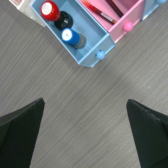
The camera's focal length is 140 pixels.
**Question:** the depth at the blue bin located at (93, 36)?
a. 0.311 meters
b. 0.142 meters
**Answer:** a.

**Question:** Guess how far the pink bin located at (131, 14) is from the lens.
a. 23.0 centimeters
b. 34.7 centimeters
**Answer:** a.

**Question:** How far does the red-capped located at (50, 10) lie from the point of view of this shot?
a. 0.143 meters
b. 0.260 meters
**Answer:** b.

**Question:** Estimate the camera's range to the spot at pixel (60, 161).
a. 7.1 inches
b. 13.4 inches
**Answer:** b.

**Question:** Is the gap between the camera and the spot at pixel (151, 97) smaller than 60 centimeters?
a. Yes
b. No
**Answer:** a.

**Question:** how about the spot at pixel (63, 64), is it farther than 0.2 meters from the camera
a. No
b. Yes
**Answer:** b.

